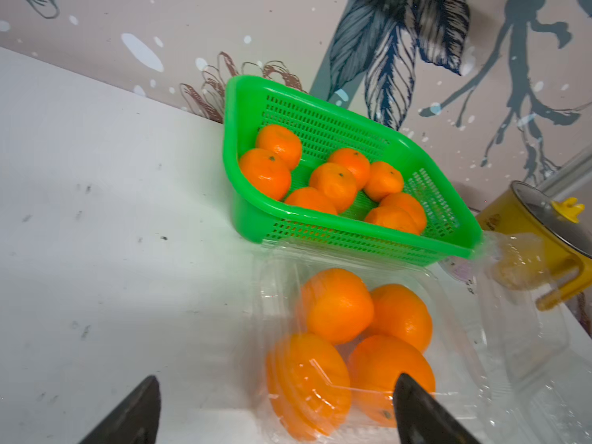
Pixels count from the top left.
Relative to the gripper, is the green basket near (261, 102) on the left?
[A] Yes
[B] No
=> A
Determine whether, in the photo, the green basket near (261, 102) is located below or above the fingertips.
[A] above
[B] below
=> A
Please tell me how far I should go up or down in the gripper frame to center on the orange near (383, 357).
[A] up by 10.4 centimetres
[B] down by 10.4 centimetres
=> B
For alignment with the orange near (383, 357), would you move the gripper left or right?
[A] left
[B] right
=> B
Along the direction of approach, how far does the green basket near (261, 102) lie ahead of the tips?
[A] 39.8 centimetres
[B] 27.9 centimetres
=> A
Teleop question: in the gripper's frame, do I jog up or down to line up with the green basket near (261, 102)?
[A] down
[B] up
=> B
